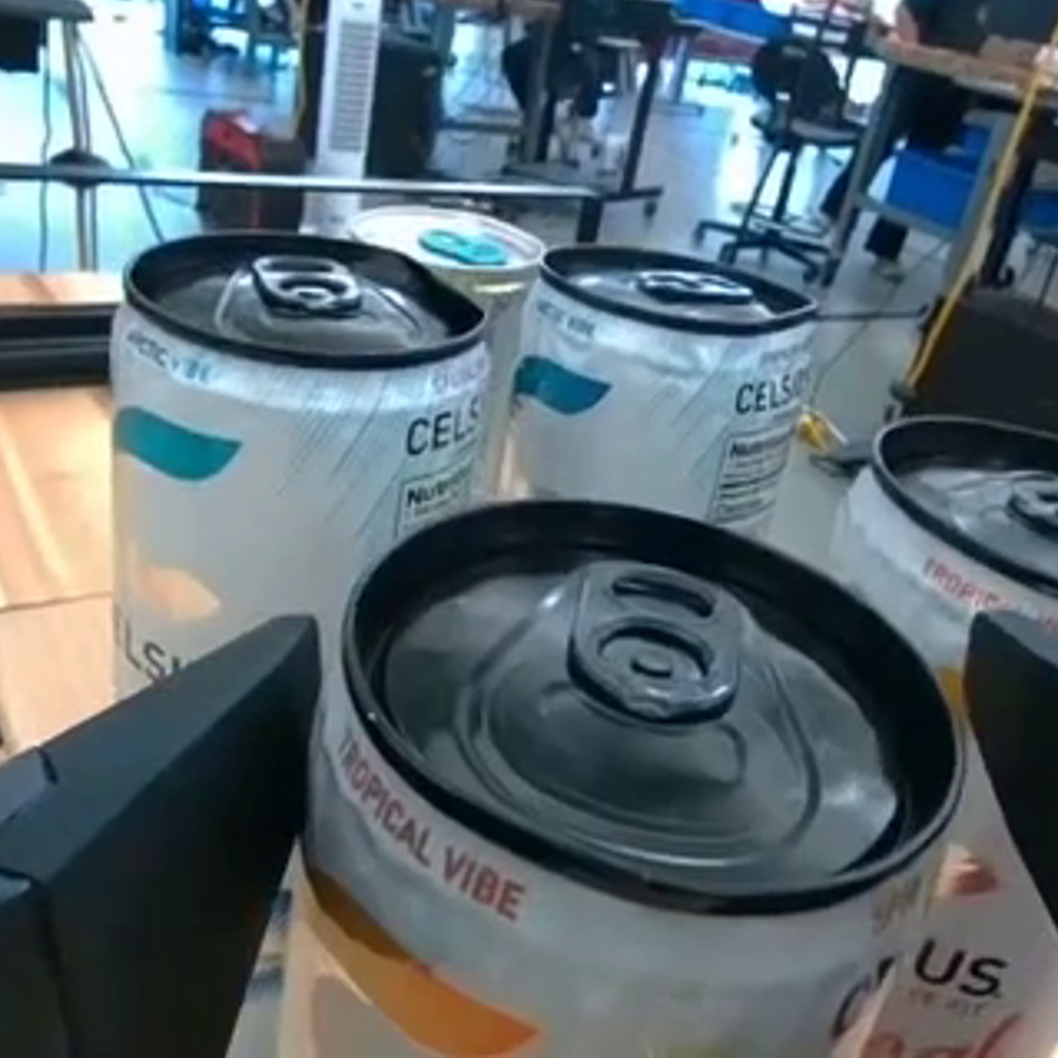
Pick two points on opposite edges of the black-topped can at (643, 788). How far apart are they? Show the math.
Real size ≈ 5.4 cm
Endpoints: (310, 772), (962, 805)
Size in the image = √((962 - 310)² + (805 - 772)²) = 653 px
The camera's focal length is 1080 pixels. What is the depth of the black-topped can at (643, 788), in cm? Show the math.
Distance = focal length · real size / size in the image = 1080 · 5.4 / 653 = 8.9 cm
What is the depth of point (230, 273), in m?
0.17
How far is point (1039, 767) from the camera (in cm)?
9.2
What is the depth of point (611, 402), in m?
0.19
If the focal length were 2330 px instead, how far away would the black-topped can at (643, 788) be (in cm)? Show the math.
Distance = focal length · real size / size in the image = 2330 · 5.4 / 653 = 19.3 cm
